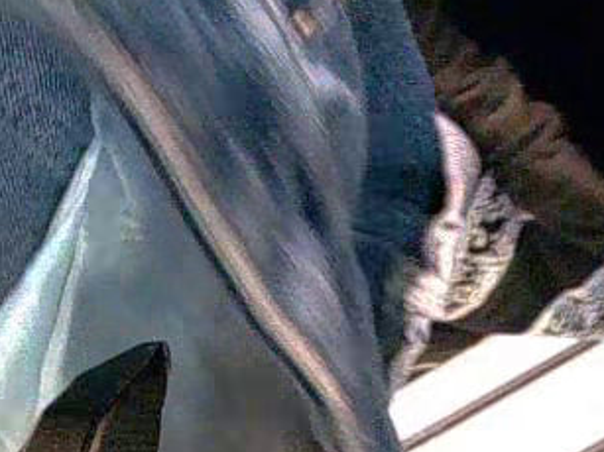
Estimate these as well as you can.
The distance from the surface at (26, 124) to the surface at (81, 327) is 34 mm.
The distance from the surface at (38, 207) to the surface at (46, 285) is 13 mm.
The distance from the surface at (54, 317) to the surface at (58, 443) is 51 mm.
